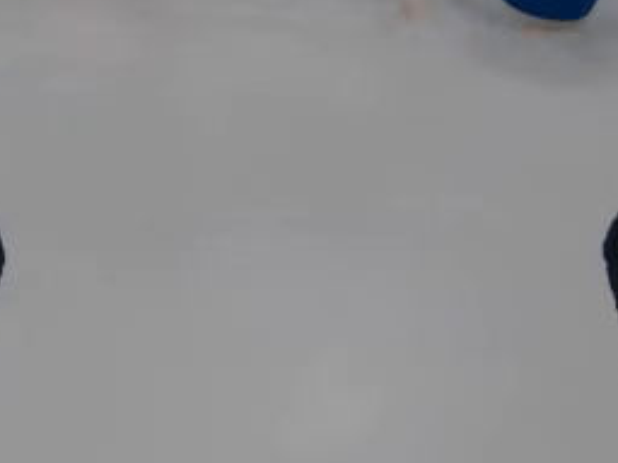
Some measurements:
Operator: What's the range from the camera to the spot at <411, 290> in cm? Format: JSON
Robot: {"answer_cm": 32.0}
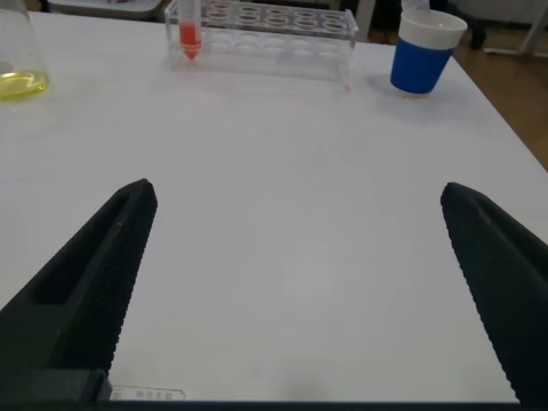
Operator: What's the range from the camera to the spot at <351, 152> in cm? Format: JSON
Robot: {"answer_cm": 39.4}
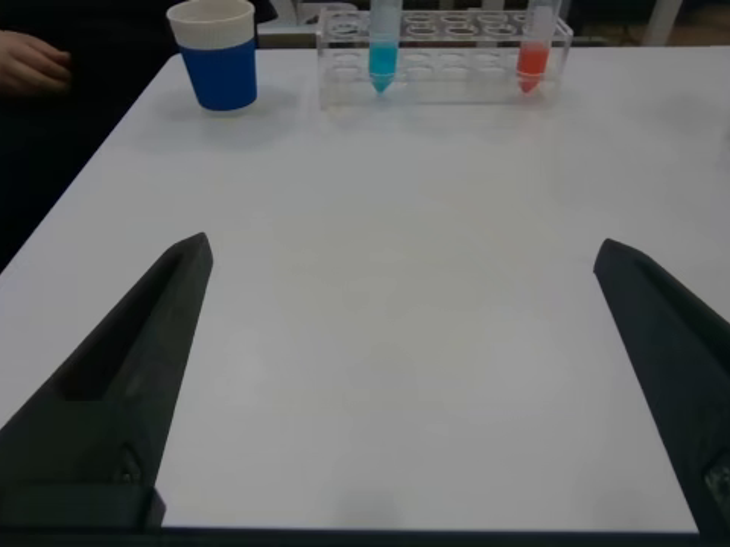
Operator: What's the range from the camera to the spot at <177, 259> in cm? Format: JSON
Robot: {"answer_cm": 11.1}
